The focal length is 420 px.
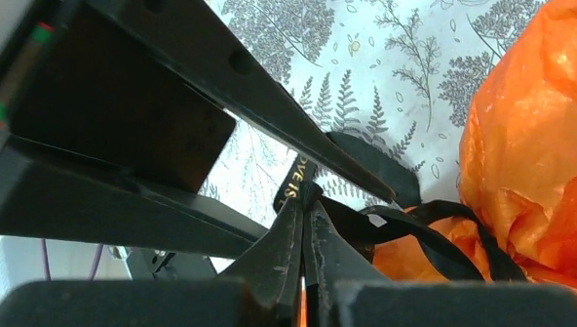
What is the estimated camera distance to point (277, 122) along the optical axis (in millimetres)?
143

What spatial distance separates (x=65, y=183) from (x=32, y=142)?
0.015 m

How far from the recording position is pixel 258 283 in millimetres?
76

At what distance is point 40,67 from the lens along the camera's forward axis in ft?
0.363

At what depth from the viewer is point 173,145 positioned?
0.528 feet

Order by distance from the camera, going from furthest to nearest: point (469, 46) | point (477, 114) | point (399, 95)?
point (399, 95) > point (469, 46) > point (477, 114)

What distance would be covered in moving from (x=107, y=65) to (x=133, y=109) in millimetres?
18

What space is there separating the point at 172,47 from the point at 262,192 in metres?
0.264

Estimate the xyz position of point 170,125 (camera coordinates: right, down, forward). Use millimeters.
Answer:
(-43, -14, 154)

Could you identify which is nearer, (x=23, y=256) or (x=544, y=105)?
(x=544, y=105)

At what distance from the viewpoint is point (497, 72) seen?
0.628ft

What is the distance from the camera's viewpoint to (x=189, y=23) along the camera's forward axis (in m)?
0.121

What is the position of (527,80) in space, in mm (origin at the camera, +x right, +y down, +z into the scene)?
(103, -36, 175)

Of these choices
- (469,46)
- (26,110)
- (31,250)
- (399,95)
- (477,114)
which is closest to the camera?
(26,110)

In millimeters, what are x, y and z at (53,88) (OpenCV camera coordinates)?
(-63, -20, 115)

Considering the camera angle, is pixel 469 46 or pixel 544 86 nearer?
pixel 544 86

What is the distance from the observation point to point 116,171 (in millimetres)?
138

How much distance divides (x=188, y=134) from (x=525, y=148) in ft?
0.458

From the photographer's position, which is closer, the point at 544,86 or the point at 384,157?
the point at 544,86

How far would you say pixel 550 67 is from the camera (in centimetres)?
17.1

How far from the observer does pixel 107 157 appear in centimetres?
13.9

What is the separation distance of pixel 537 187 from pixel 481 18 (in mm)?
142

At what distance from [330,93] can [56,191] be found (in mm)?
252
